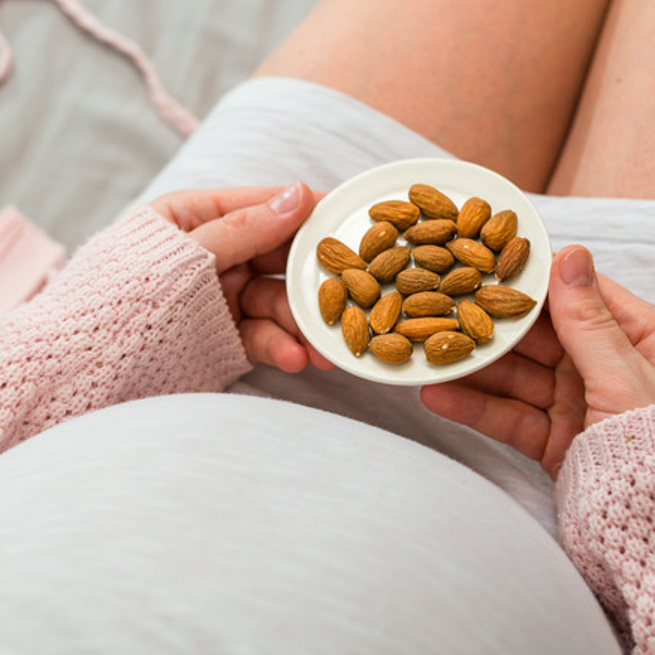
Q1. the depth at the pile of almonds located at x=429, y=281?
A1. 37.8 centimetres

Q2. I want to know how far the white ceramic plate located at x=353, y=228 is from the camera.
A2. 39.8 centimetres

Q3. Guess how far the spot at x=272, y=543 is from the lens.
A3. 26.3 centimetres

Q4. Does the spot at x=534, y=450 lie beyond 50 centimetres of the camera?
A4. No

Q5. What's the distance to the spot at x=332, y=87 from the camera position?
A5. 46.2 centimetres

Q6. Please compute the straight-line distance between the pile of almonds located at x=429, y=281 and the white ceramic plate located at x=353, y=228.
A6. 4.2 centimetres

